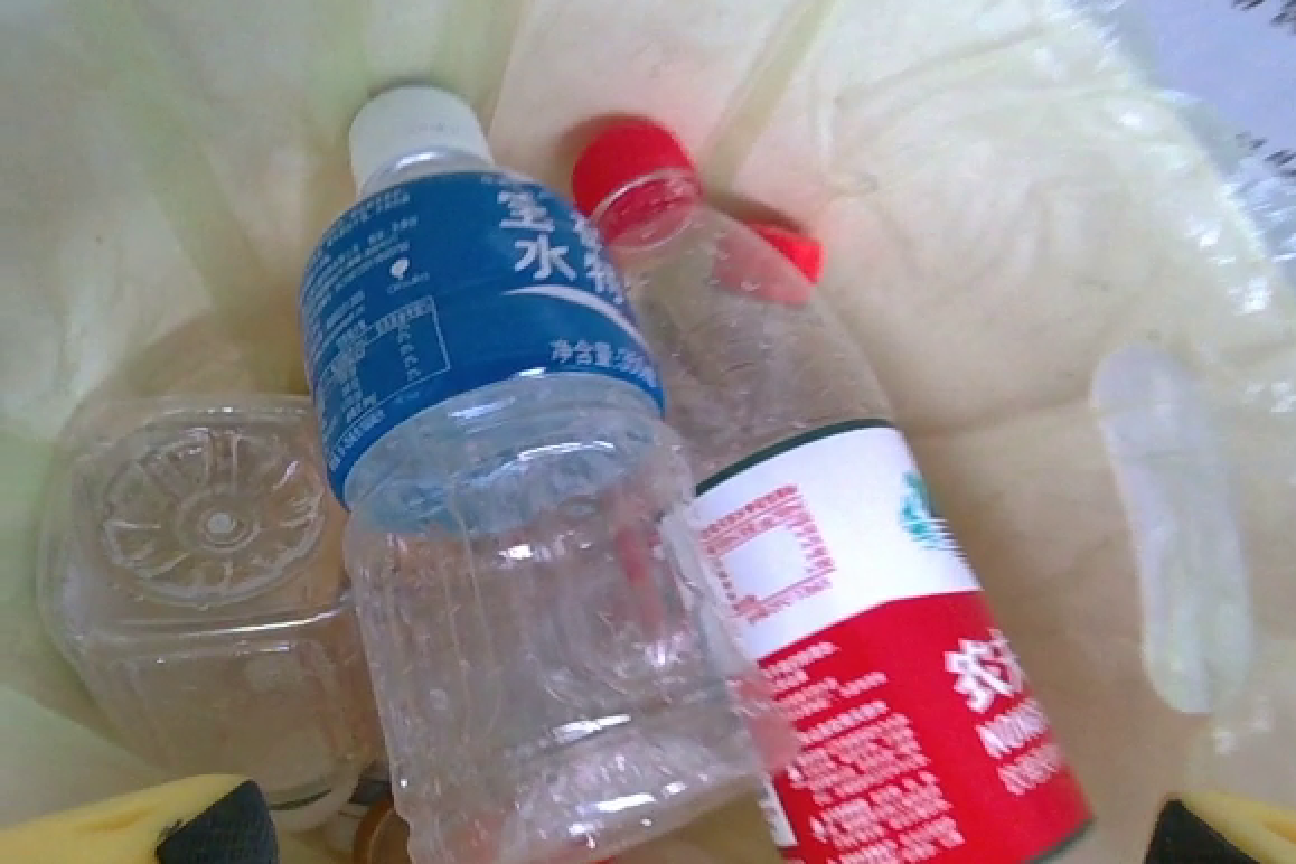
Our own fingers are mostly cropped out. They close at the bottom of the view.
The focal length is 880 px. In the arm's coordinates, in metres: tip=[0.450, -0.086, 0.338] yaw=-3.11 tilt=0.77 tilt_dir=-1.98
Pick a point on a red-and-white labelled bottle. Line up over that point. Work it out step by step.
Red-and-white labelled bottle: at (896, 701)
Where the gripper would land: (606, 793)
Error right in the image ≈ 0.057 m
Error up in the image ≈ 0.013 m
Image right, in the arm's axes = (cos(yaw), sin(yaw)) = (cos(-3.11), sin(-3.11)) = (-1.000, -0.032)
Image up, in the arm's axes = (-sin(yaw), cos(yaw)) = (0.032, -1.000)
Move = error right × image right + error up × image up = 0.057 × (-1.000, -0.032) + 0.013 × (0.032, -1.000) = (-0.057, -0.015) m
New position = tip + move = (0.450, -0.086) + (-0.057, -0.015) = (0.393, -0.101) m
Distance to move = √((-0.057)² + (-0.015)²) = 0.059 m
Lined up already (within 0.02 m)? 0.059 ≥ 0.02, so no
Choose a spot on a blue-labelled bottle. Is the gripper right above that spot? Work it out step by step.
Blue-labelled bottle: at (459, 321)
Where the gripper would land: (606, 793)
Error right in the image ≈ -0.025 m
Error up in the image ≈ 0.074 m
Image right, in the arm's axes = (cos(yaw), sin(yaw)) = (cos(-3.11), sin(-3.11)) = (-1.000, -0.032)
Image up, in the arm's axes = (-sin(yaw), cos(yaw)) = (0.032, -1.000)
Move = error right × image right + error up × image up = -0.025 × (-1.000, -0.032) + 0.074 × (0.032, -1.000) = (0.027, -0.073) m
New position = tip + move = (0.450, -0.086) + (0.027, -0.073) = (0.477, -0.159) m
Distance to move = √(0.027² + (-0.073)²) = 0.078 m
Lined up (within 0.02 m)? 0.078 ≥ 0.02, so no
